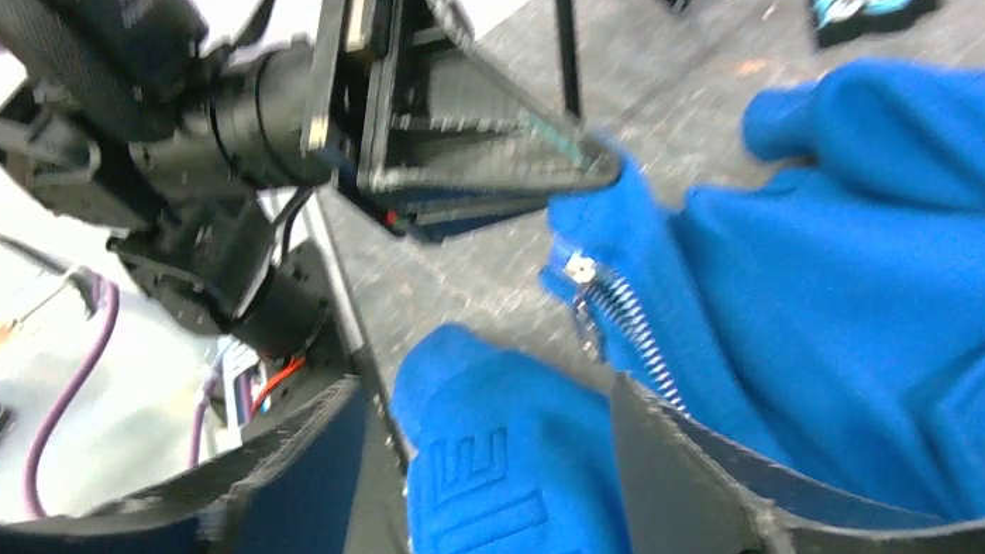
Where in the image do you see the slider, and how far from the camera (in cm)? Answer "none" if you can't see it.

(581,269), 21 cm

